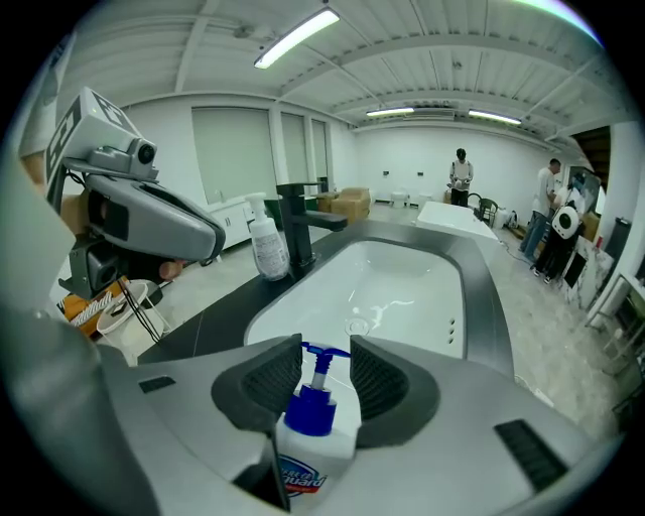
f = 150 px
The distance from the camera to point (442, 235) is 0.5m.
The distance from the camera to point (293, 122) is 2.8m.
The distance from the camera to point (373, 132) is 3.9m.
The distance from the camera to point (328, 132) is 3.5m.
The distance from the camera to point (223, 349) is 0.2m.
